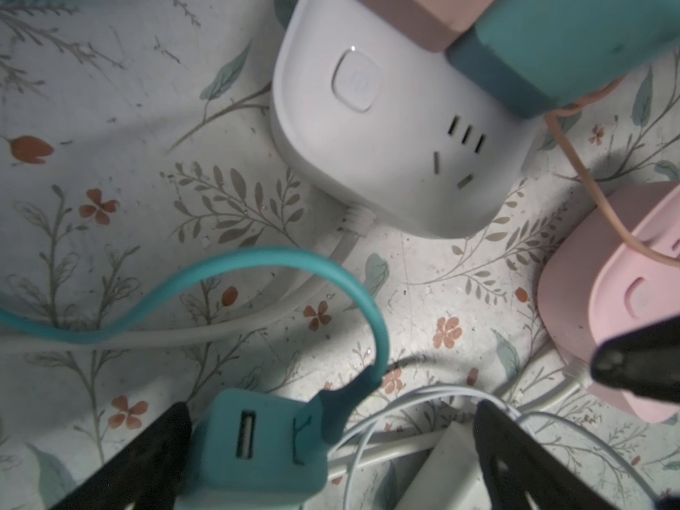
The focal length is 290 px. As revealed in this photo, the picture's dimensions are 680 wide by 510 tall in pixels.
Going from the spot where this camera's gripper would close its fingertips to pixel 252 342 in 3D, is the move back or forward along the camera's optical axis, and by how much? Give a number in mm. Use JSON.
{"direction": "forward", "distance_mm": 29}

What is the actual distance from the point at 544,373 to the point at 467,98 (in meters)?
0.15

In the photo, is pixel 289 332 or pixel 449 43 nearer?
pixel 449 43

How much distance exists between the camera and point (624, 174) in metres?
0.17

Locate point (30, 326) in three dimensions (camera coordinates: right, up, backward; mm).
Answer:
(-111, -24, -99)

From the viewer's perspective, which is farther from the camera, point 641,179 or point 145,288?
point 641,179

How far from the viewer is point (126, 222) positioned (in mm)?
106

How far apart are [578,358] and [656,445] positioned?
125mm

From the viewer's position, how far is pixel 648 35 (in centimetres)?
7.0

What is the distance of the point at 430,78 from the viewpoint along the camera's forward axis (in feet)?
0.33

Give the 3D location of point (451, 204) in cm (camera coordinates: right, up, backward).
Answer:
(4.1, 1.7, -10.8)

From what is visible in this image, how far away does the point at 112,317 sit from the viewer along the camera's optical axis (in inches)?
4.23

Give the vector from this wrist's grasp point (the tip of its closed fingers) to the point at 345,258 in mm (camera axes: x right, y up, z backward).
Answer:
(6, 49, -29)

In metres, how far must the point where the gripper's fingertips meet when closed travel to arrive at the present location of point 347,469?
0.06

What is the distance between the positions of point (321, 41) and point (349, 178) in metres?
0.04

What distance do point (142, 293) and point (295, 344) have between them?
6.4 centimetres

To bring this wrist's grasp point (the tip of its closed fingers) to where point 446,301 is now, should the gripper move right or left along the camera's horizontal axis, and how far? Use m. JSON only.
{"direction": "right", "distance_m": 0.057}

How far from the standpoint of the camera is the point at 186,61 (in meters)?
0.11

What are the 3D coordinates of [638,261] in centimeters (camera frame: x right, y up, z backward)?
(13.8, -0.3, -13.7)

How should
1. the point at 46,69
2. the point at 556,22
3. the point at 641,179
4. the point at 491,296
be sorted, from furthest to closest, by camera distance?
the point at 641,179, the point at 491,296, the point at 46,69, the point at 556,22

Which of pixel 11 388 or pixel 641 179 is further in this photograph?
pixel 641 179

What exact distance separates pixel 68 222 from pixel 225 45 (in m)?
0.09

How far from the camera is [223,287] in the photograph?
0.384 feet

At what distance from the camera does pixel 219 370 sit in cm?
12.0

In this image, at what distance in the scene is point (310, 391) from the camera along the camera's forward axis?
0.13 meters

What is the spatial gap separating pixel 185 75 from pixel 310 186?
0.199 feet

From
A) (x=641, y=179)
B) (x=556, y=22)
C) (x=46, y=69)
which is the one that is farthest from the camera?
(x=641, y=179)
